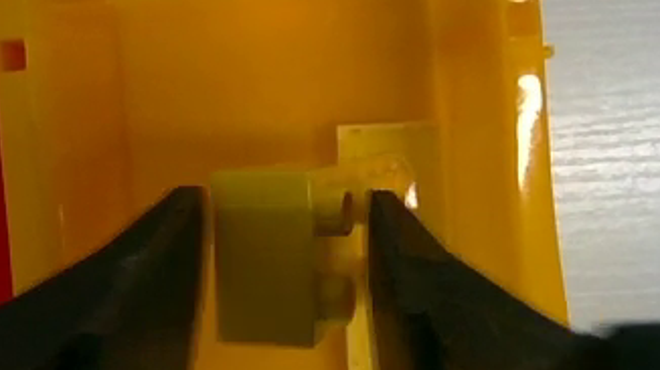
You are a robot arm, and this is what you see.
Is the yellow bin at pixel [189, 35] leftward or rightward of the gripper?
left
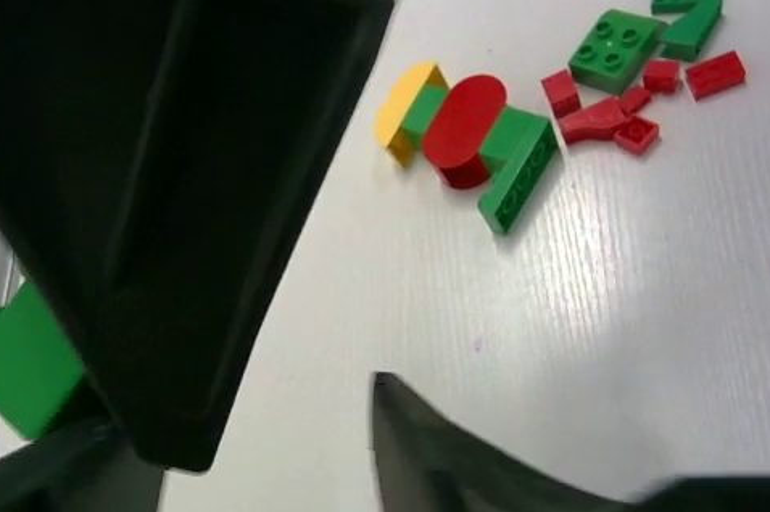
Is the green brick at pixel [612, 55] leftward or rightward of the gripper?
right
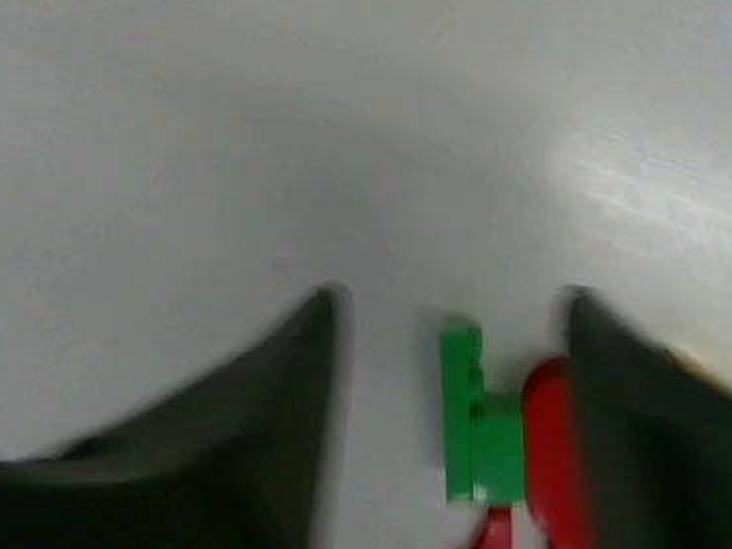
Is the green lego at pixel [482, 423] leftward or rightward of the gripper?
right
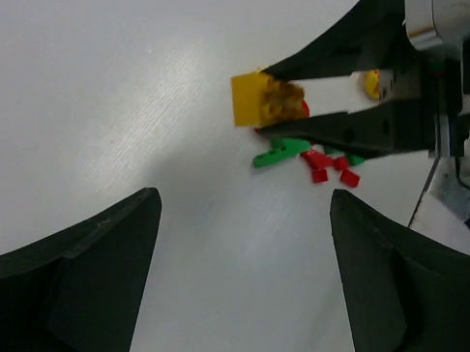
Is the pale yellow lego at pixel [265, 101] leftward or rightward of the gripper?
right
